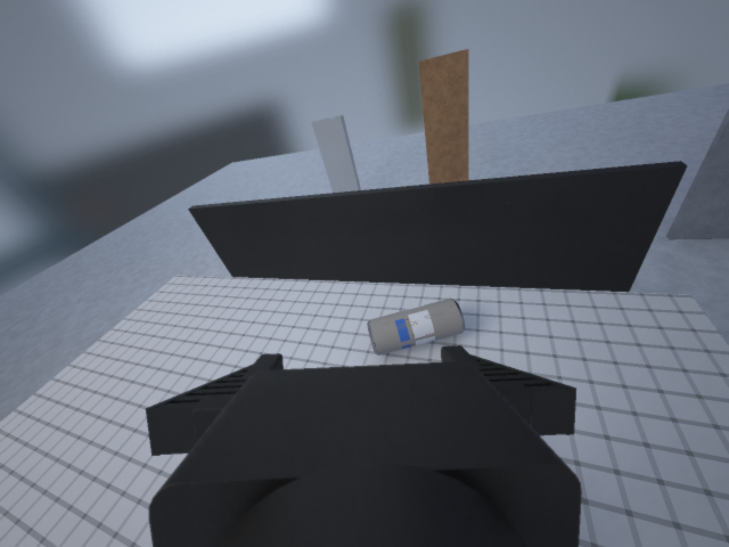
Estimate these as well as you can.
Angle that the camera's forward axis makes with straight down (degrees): 53
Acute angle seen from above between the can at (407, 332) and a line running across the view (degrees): 8
